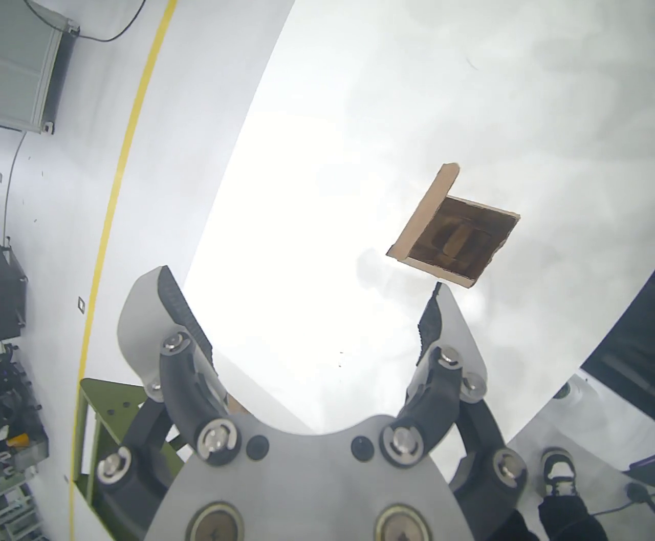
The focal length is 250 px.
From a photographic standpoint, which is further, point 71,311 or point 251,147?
point 71,311

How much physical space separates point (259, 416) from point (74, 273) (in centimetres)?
252.0

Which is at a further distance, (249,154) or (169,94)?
(169,94)

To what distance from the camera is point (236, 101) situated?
3.806ft

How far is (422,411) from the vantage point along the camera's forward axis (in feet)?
0.220

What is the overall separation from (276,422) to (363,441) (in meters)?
0.469

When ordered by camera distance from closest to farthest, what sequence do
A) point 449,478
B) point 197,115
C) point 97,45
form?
point 449,478 → point 197,115 → point 97,45

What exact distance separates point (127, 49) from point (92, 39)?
600 mm

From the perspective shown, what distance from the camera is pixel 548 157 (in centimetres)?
26.8

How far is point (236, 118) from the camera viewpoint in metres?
1.171

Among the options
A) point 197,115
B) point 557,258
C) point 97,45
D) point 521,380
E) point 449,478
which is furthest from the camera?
point 97,45

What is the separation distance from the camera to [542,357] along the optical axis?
0.290m

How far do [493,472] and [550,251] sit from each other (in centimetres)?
33.2

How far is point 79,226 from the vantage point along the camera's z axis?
6.213 feet

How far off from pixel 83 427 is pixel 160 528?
2.050 feet

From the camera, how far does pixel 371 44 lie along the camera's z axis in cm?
32.8

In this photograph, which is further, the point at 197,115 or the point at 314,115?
the point at 197,115

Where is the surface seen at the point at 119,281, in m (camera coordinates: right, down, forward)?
(-1.404, 0.046, 1.726)

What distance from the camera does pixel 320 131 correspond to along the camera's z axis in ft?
1.205

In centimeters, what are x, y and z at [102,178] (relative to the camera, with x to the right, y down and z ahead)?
(-153.1, -69.8, 169.2)

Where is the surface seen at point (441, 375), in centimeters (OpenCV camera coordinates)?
(4.0, 3.2, 7.5)

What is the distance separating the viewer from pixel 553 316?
282mm

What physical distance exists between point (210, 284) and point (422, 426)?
477 millimetres
